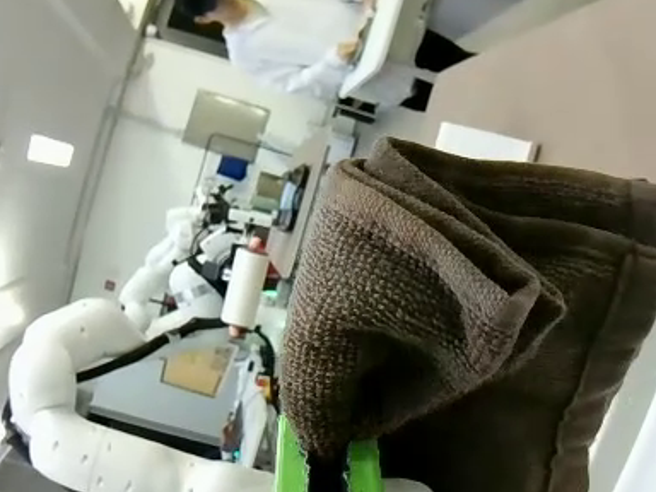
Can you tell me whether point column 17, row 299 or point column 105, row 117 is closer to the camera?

Weighing point column 17, row 299 against point column 105, row 117 for camera distance, the nearer is point column 17, row 299.

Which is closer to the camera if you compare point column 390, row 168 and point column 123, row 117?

Between point column 390, row 168 and point column 123, row 117, the one closer to the camera is point column 390, row 168.

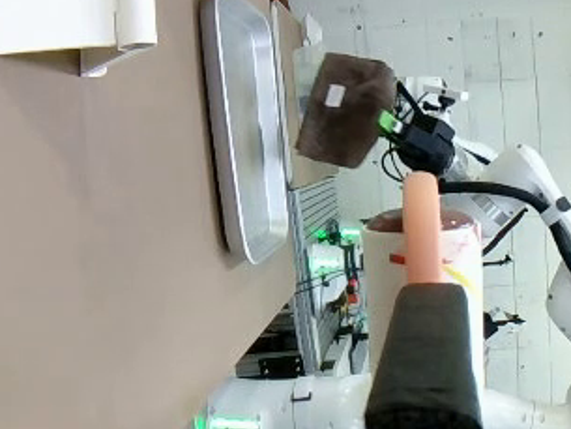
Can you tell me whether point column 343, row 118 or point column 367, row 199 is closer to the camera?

Weighing point column 343, row 118 against point column 367, row 199 for camera distance, the nearer is point column 343, row 118.

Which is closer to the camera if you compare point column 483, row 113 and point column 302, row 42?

Between point column 483, row 113 and point column 302, row 42, the one closer to the camera is point column 302, row 42.

